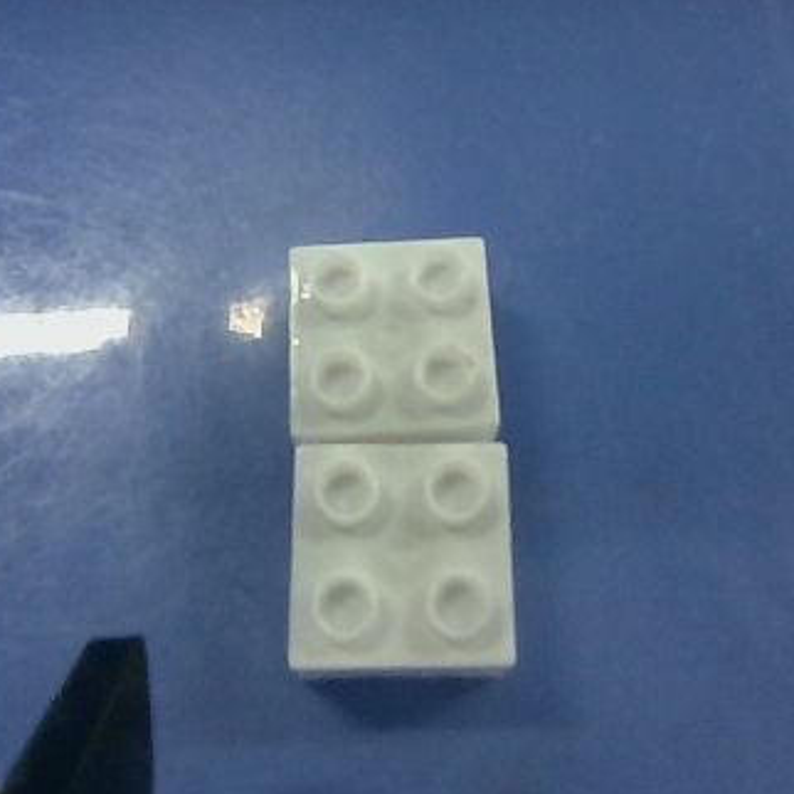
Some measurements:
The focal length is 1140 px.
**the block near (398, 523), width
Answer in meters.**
About 0.032 m.

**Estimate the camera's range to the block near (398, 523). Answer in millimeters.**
169 mm or so.

